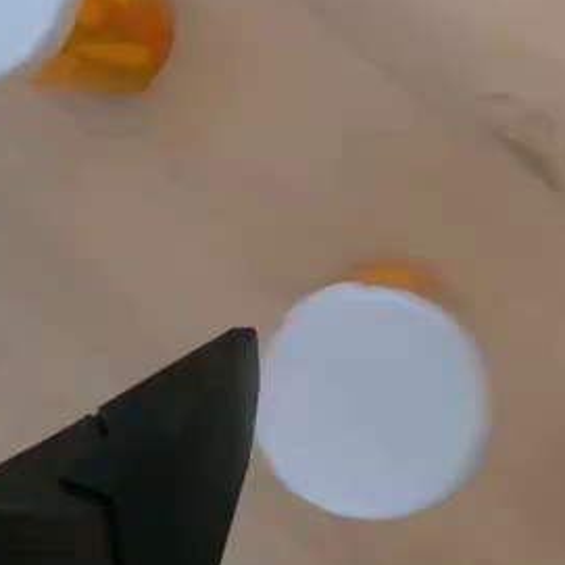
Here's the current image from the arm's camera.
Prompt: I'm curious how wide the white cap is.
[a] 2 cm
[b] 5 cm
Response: b

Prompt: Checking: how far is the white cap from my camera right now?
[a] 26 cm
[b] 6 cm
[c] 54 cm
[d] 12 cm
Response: d

